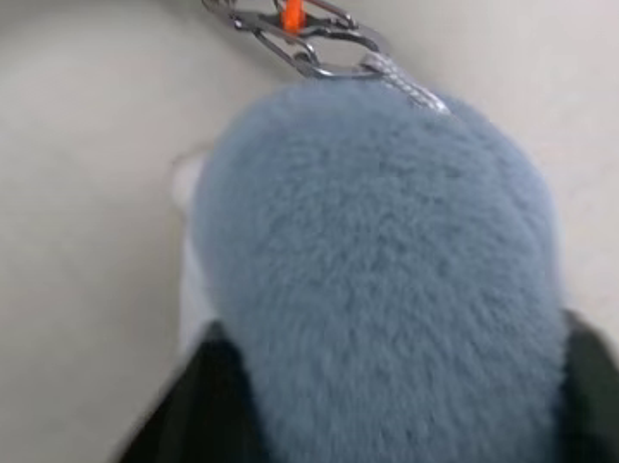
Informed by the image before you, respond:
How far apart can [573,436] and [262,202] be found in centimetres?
4.1

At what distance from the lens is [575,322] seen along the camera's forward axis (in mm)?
76

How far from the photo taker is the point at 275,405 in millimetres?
70

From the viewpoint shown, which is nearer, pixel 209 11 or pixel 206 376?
pixel 206 376

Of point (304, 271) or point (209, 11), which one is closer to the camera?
point (304, 271)

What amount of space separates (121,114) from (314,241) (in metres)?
0.069

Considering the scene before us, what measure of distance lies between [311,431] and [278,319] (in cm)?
1.2

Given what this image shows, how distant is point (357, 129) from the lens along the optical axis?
8.1 cm

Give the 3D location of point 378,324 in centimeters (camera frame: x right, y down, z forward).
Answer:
(0.7, 1.0, 7.0)

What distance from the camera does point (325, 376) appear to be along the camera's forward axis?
6.9cm

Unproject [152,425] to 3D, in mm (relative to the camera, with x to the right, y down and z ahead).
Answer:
(-15, 19, 65)

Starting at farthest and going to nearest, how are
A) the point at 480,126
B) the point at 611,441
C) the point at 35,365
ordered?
the point at 35,365, the point at 480,126, the point at 611,441

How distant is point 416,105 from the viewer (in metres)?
0.084

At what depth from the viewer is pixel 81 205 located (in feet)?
0.411

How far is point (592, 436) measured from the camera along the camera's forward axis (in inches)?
2.38

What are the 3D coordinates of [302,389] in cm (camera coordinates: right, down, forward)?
(-0.1, 1.6, 6.9)

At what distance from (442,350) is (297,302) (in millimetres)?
16

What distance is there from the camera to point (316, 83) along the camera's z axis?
0.089 metres

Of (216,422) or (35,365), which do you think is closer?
(216,422)

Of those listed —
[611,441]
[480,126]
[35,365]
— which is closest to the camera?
[611,441]

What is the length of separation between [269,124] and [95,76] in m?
0.059

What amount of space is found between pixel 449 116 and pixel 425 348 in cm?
3.1

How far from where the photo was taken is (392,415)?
0.218 ft
